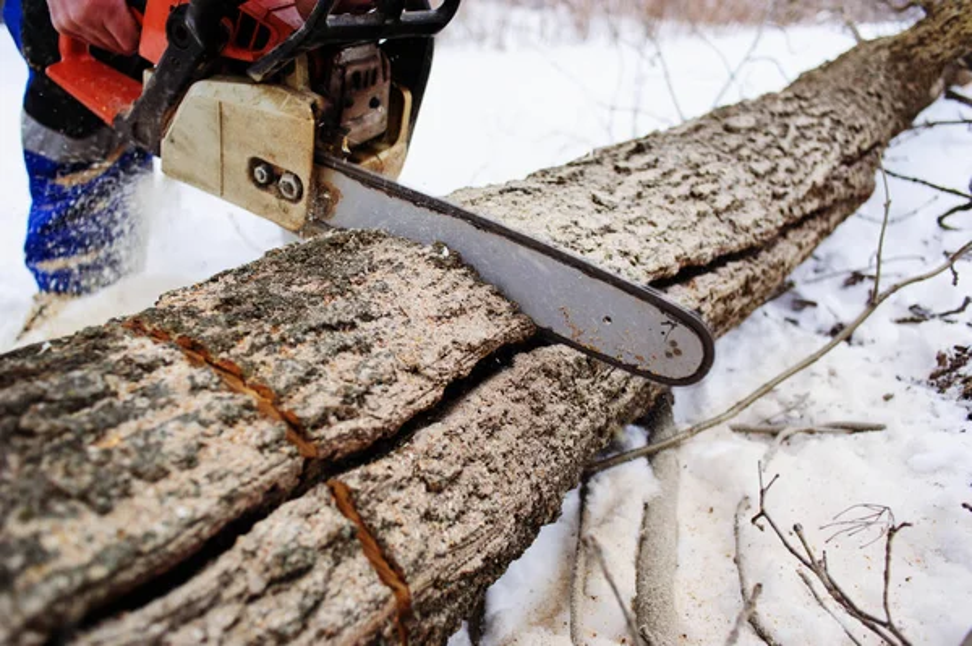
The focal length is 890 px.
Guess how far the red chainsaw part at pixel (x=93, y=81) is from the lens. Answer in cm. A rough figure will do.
Estimated at 93 cm.
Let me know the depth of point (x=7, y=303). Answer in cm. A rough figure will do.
119 cm.
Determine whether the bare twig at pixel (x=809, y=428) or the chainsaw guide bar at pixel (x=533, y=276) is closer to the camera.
The chainsaw guide bar is nearer.
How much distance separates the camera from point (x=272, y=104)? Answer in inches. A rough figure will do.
Depth: 32 in.
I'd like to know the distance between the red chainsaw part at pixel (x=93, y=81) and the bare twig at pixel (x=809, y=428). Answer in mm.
Straight line: 817 mm.
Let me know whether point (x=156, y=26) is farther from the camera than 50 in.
No
